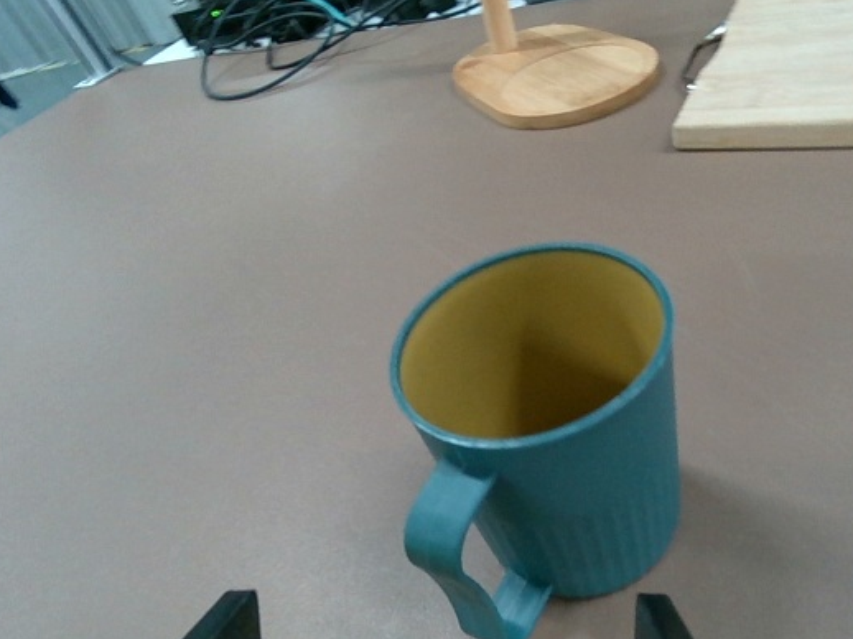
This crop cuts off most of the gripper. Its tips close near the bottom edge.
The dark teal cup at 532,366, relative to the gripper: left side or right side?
right
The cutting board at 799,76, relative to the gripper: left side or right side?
right
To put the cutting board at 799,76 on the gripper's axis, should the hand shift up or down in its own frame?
up
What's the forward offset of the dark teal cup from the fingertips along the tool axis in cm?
7.5 cm
